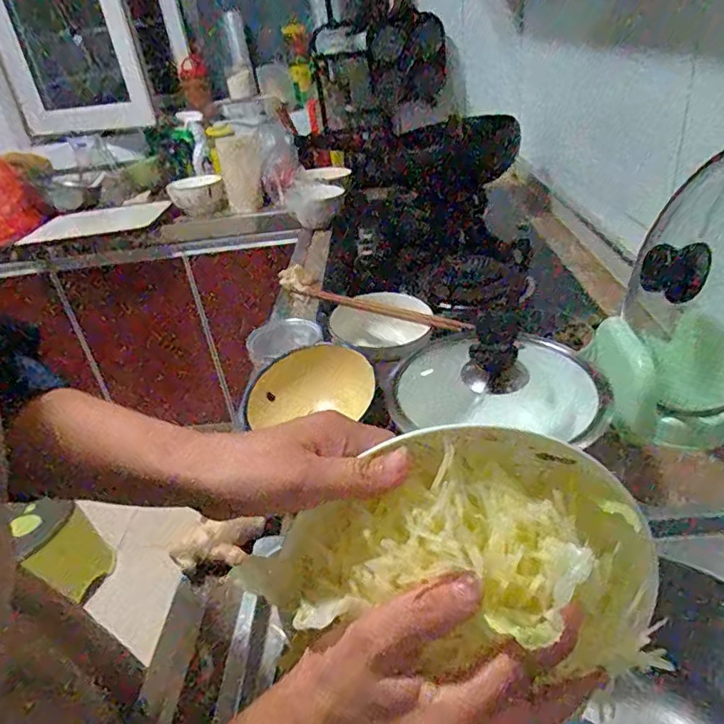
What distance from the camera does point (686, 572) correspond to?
431 millimetres

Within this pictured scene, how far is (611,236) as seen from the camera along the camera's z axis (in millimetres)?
799

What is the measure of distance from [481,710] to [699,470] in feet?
1.223

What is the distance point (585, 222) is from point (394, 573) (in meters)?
0.758

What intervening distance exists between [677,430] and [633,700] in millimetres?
241

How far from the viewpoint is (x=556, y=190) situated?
2.872 ft

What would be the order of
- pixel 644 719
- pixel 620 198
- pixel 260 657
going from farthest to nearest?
pixel 620 198
pixel 644 719
pixel 260 657

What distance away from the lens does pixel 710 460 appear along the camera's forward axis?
0.491 meters

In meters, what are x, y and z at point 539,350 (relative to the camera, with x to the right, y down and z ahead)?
(0.170, -0.011, 0.520)

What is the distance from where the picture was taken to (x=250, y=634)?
16.32 inches

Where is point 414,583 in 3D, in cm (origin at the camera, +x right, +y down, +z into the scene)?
(2.4, 10.0, 24.7)

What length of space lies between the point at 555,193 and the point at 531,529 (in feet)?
2.493

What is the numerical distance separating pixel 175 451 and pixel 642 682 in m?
0.455

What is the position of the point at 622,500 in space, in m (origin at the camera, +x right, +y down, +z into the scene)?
(0.125, 0.067, 0.260)

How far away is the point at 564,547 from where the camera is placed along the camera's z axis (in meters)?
0.247

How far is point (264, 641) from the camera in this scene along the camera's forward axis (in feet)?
1.358

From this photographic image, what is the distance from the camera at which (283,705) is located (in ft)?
0.817

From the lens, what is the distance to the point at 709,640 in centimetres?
43.0

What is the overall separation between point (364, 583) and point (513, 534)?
73mm

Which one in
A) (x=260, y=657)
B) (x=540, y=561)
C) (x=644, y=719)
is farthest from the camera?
(x=644, y=719)

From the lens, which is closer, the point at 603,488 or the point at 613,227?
the point at 603,488

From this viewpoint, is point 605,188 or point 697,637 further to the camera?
point 605,188
